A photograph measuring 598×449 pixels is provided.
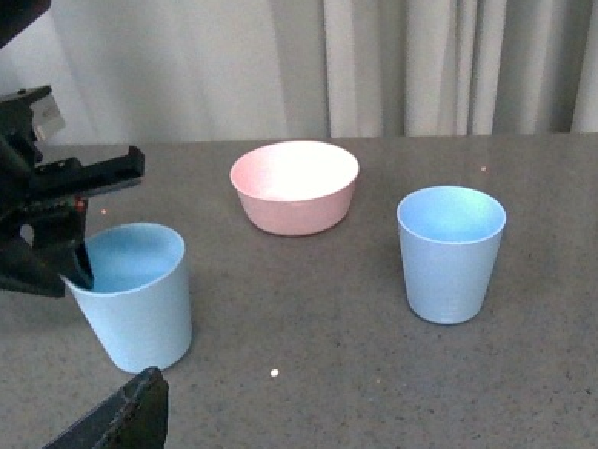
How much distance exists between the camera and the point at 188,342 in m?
0.44

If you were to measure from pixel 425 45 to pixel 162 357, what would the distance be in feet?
1.45

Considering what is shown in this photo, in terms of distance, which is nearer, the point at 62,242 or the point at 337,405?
the point at 62,242

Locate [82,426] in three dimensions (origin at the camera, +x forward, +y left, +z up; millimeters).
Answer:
(85, 29, -27)

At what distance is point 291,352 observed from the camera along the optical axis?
1.430 ft

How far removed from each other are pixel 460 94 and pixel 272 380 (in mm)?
440

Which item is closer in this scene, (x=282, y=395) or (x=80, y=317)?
(x=282, y=395)

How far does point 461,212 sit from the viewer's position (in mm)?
460

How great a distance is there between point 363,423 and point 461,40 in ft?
1.49

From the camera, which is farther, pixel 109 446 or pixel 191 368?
pixel 191 368

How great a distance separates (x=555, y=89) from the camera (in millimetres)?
721

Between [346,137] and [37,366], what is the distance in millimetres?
440

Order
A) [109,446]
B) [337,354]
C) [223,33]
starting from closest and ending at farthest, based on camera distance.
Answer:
[109,446] → [337,354] → [223,33]

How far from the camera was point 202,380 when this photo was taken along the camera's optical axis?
42.0 cm

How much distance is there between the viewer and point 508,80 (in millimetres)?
709

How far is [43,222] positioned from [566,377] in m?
0.34

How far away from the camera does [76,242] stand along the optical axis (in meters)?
0.36

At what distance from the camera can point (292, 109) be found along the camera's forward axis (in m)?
0.75

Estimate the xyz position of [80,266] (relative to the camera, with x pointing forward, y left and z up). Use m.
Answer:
(0.377, 0.128, -0.025)

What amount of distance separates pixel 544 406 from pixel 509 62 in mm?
454

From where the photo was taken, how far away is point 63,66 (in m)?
0.73

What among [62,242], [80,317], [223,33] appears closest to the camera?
[62,242]

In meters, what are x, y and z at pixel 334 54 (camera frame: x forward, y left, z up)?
(0.691, -0.041, 0.190)
